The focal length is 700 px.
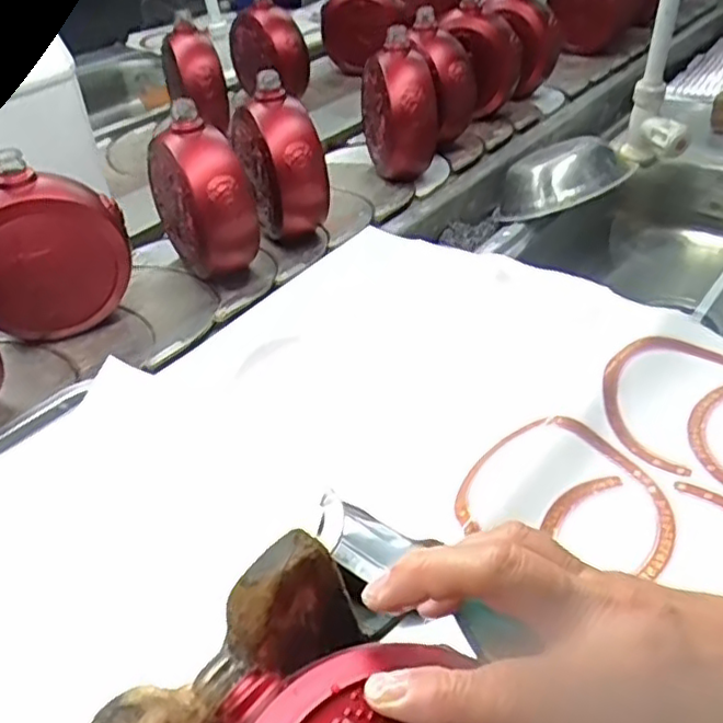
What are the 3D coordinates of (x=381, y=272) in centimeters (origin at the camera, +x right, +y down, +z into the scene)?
(2.0, -8.9, 70.0)

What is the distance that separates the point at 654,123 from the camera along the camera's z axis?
0.864 m

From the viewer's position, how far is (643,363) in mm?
556

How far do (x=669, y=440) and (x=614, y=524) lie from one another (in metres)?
0.207

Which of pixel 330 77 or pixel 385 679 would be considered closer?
pixel 385 679

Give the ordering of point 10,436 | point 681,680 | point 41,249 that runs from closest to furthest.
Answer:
1. point 681,680
2. point 10,436
3. point 41,249

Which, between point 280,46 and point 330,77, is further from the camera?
point 330,77

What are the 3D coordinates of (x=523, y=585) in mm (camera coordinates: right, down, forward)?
(53, 73, 228)

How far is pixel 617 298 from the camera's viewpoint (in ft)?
1.962

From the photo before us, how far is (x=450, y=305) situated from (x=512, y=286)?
5.9 cm

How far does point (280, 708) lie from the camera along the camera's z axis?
0.227 metres

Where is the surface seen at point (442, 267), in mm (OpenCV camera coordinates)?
(79, -92, 687)

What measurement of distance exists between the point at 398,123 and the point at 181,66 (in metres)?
0.326

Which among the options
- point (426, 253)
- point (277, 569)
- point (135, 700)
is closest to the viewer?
point (135, 700)

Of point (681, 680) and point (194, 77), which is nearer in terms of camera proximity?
point (681, 680)

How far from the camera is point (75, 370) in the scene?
0.589m

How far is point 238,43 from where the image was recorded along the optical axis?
3.565ft

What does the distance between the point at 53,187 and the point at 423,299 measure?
33.7cm

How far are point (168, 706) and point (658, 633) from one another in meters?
0.166

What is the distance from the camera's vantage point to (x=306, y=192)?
2.240 feet

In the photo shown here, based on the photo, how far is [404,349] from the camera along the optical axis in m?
0.664

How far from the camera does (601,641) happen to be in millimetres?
219

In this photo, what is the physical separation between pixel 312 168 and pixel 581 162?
31.4 cm
